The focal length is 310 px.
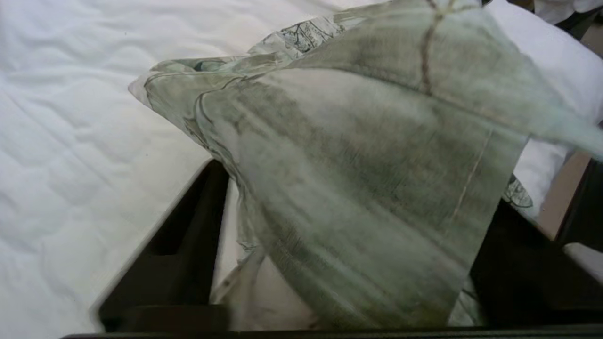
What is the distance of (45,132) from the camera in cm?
33.3

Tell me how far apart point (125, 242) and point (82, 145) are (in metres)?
0.118

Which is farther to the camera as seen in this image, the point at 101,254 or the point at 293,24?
the point at 293,24

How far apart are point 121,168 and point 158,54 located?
0.147m

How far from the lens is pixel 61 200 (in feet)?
1.020

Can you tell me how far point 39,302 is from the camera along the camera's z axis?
28.6 centimetres

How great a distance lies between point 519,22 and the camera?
422 mm

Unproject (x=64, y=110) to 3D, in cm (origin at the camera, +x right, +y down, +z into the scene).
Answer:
(-26.8, -7.0, 34.2)

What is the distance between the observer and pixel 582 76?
41.7 cm

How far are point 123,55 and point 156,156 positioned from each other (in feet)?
0.463

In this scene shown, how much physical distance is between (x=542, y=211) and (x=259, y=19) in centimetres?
45.1

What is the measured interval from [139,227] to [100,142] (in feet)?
0.343

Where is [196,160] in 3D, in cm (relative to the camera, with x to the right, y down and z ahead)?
(-11.4, -1.3, 33.1)

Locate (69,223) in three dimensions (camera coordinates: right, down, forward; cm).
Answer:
(-23.4, 5.2, 30.6)

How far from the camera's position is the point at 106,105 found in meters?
0.342

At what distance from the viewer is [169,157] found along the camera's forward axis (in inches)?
12.99

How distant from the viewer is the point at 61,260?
297 mm

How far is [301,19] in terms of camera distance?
394mm

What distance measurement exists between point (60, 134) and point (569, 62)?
64.5cm

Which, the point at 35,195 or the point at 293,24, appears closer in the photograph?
the point at 35,195
